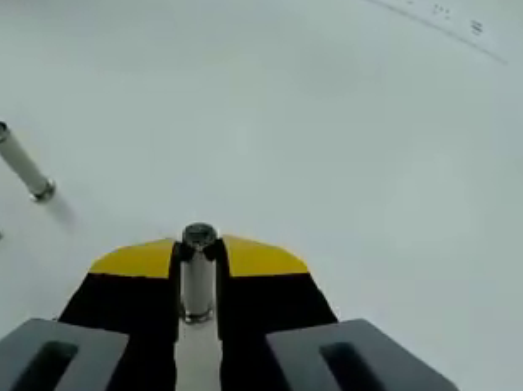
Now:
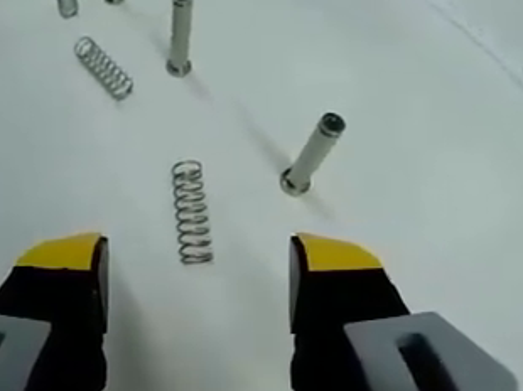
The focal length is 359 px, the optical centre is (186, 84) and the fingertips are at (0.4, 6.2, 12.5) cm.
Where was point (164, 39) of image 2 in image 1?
[25, 160]
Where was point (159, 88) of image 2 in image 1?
[27, 221]
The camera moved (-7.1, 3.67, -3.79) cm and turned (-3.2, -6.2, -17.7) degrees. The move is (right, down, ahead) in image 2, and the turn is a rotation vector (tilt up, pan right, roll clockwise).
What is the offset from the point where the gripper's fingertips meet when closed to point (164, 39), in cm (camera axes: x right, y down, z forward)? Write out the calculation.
In image 1: (25, 160)
Lens distortion: too large to triangulate
Estimated depth: about 25.7 cm
Right of the camera = (x - centre x) * depth / focal length = (164 - 186) * 25.7 / 359 = -1.6 cm
Down from the camera = (y - centre y) * depth / focal length = (39 - 84) * 25.7 / 359 = -3.2 cm
From the fingertips = (right, down, depth) - fingertips = (-1.6, -3.2, 25.7) - (0.4, 6.2, 12.5) = (-2.0, -9.4, 13.2) cm
Would the fingertips close on that exact spot? no
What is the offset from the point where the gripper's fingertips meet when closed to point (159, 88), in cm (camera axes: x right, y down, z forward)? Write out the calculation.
In image 1: (27, 221)
Lens distortion: too large to triangulate
Estimated depth: about 22.6 cm
Right of the camera = (x - centre x) * depth / focal length = (159 - 186) * 22.6 / 359 = -1.7 cm
Down from the camera = (y - centre y) * depth / focal length = (88 - 84) * 22.6 / 359 = 0.3 cm
From the fingertips = (right, down, depth) - fingertips = (-1.7, 0.3, 22.6) - (0.4, 6.2, 12.5) = (-2.1, -5.9, 10.1) cm
Would the fingertips close on that exact spot? no
